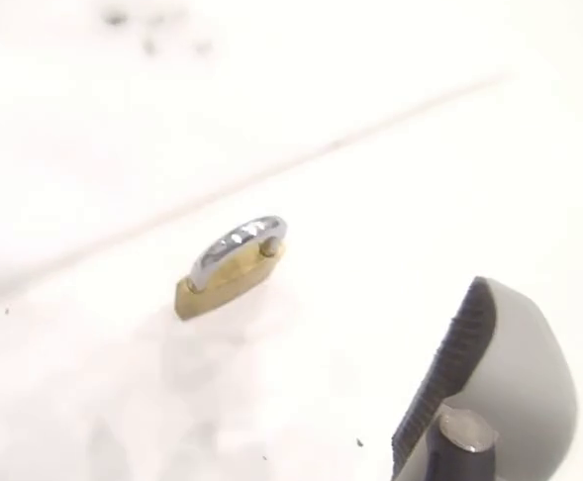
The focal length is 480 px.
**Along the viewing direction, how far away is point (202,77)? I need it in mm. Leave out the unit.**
246

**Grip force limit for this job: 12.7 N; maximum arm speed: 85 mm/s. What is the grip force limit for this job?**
The grip force limit is 12.7 N.

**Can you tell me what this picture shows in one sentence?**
A brass padlock with a silver shackle rests on a bright white surface, with a grey and black gripper finger at the lower right.

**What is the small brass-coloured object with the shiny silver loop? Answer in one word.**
Padlock

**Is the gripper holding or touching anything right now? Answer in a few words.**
Nothing that can be seen

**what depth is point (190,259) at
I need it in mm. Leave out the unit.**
209

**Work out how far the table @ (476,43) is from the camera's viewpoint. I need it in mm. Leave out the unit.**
298

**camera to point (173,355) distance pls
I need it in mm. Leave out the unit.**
191

